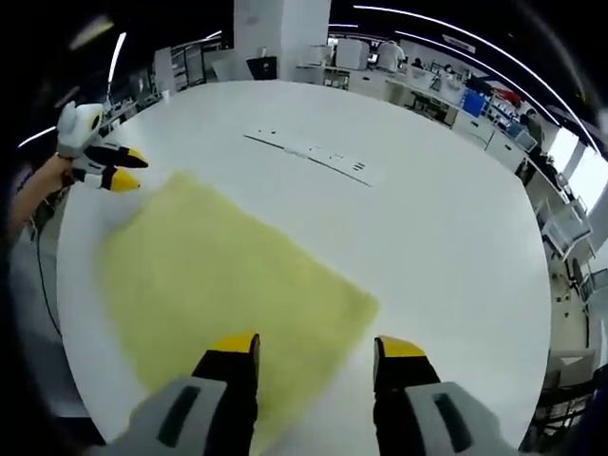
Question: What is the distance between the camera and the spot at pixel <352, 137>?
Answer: 0.373 m

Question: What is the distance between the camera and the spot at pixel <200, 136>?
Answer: 0.378 m

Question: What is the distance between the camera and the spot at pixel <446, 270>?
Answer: 0.201 m

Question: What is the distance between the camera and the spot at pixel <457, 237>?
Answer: 0.231 m

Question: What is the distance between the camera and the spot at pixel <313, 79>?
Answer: 2.089 m

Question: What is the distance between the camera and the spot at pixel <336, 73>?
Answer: 2.300 m

